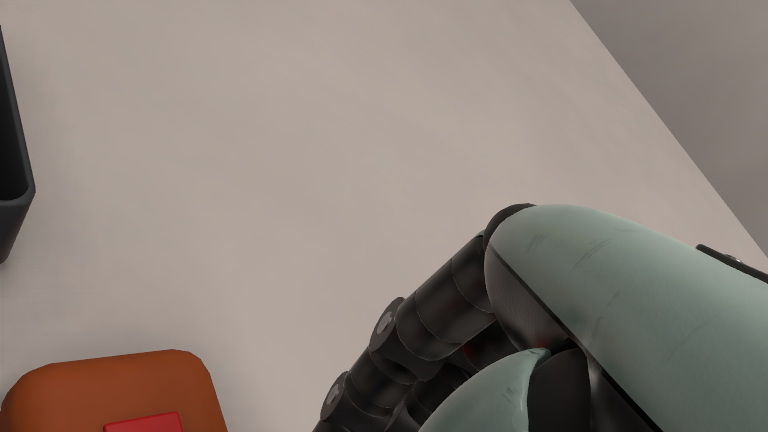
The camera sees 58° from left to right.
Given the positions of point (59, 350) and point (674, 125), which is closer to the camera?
point (59, 350)

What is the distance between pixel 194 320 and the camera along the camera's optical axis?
31.4 centimetres

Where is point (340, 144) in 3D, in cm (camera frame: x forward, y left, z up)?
(46.5, 2.9, 4.8)

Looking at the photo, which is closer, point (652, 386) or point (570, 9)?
point (652, 386)

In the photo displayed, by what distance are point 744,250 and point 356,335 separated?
0.610 metres

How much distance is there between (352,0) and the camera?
610 mm

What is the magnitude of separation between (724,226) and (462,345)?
733mm

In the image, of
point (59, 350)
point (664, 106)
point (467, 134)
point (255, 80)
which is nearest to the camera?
point (59, 350)

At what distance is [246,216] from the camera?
0.373m

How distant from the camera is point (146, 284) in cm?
31.1

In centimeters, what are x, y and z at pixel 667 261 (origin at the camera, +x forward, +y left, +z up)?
(9.1, -3.7, -0.6)

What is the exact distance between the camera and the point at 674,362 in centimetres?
7.3

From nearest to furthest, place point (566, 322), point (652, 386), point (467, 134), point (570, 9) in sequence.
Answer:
point (652, 386) < point (566, 322) < point (467, 134) < point (570, 9)

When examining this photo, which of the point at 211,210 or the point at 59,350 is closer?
the point at 59,350

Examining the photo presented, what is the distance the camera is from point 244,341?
1.059 feet

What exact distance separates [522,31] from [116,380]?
2.281ft

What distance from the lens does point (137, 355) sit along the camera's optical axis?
253 mm

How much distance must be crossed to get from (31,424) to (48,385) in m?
0.013

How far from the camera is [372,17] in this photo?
2.010 ft

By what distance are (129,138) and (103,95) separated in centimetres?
3.0

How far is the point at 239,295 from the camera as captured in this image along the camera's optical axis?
33.8 cm

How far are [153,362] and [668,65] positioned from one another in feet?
4.985

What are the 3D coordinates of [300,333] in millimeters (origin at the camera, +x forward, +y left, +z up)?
(345, 41, -58)
